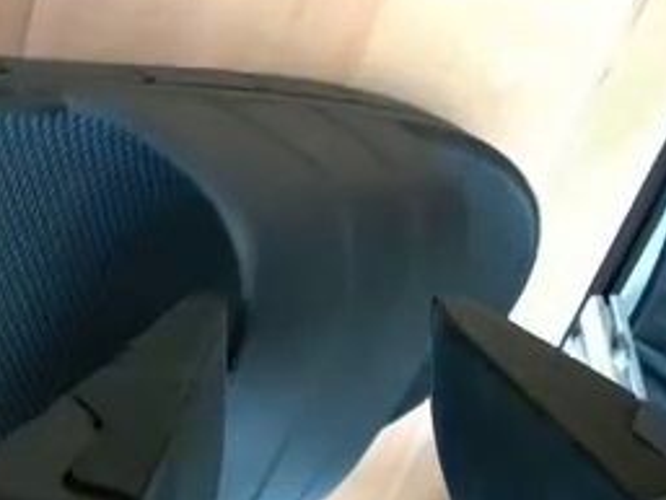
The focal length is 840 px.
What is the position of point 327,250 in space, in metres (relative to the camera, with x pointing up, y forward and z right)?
(0.000, 0.136, -0.001)

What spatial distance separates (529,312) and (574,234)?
31 millimetres

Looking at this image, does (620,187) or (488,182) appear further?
(620,187)

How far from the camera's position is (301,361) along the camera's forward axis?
0.138m

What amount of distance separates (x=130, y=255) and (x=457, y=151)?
7.7 centimetres

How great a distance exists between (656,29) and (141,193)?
0.182 m

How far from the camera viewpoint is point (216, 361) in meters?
0.087

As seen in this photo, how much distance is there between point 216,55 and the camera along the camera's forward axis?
16.6 cm

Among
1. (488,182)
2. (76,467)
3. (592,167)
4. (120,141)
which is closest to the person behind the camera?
(76,467)

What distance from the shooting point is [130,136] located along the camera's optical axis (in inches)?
4.98

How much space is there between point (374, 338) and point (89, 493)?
0.334 feet

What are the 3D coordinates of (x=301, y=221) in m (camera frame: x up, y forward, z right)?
(0.005, 0.130, -0.005)

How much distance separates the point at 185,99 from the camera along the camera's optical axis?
0.139 meters

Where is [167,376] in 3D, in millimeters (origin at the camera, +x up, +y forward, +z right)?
(-12, 77, -15)

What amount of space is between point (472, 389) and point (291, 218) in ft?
0.159

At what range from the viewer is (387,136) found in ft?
0.551

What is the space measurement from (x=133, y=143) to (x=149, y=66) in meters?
0.033

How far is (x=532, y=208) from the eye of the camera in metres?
0.213

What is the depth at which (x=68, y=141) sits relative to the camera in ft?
0.404

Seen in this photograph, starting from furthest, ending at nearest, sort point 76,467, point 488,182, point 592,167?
point 592,167
point 488,182
point 76,467

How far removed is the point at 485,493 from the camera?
0.286ft

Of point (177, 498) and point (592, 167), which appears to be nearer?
point (177, 498)

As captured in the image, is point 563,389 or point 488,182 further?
point 488,182
